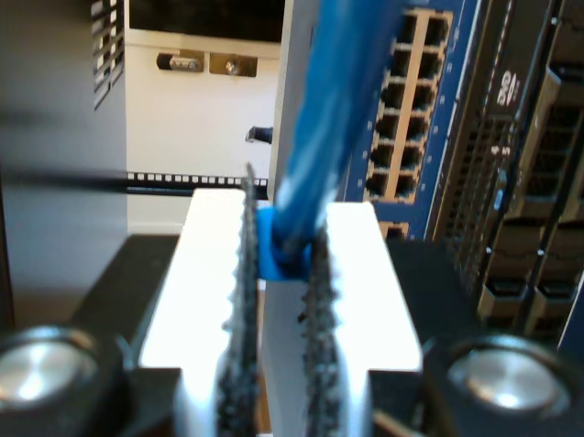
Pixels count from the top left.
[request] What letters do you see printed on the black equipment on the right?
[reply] It has the letters DVD printed on it.
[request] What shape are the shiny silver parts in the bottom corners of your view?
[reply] They are round.
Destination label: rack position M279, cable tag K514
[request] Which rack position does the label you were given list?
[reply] Rack position M279
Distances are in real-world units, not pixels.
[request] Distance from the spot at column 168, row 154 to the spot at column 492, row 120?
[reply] 9.1 feet
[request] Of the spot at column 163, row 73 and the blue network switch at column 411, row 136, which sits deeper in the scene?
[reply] the spot at column 163, row 73
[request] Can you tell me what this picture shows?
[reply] My gripper is holding a blue cable in front of a rack with a blue panel of network ports and some black equipment.
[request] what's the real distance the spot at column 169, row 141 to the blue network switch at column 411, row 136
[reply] 9.0 feet
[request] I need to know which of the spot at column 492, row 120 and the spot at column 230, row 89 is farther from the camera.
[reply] the spot at column 230, row 89
